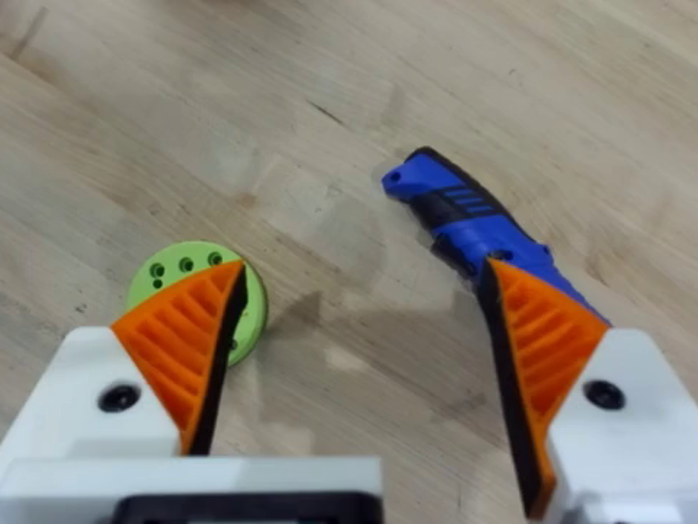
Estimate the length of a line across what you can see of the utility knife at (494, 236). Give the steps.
True span ≈ 4.8 cm
Endpoints: (461, 272), (513, 217)
Apparent span = √((513 - 461)² + (272 - 217)²) = 76 px
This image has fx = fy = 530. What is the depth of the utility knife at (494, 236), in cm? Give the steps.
Distance from the camera = focal length · true span / apparent span = 530 · 4.8 / 76 = 33.5 cm
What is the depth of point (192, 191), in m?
0.367
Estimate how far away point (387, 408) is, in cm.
35.1
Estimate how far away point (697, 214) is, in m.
0.374
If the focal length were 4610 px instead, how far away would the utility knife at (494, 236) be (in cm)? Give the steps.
Distance from the camera = focal length · true span / apparent span = 4610 · 4.8 / 76 = 291.2 cm
